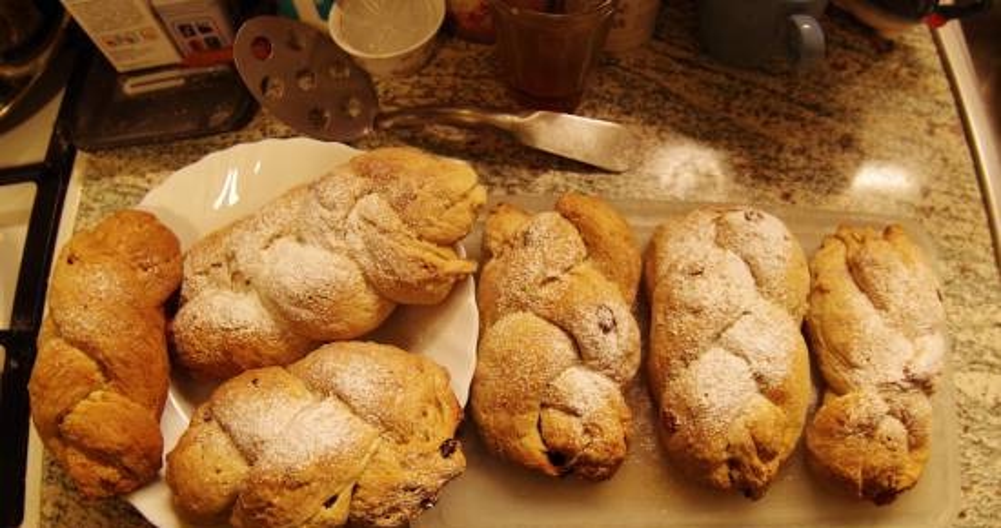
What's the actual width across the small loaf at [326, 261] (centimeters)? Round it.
Around 10 cm
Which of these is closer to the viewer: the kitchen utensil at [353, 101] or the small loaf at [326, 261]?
The small loaf
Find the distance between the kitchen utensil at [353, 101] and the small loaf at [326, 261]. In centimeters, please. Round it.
Around 20 cm
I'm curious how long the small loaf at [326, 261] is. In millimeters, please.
Around 224 mm
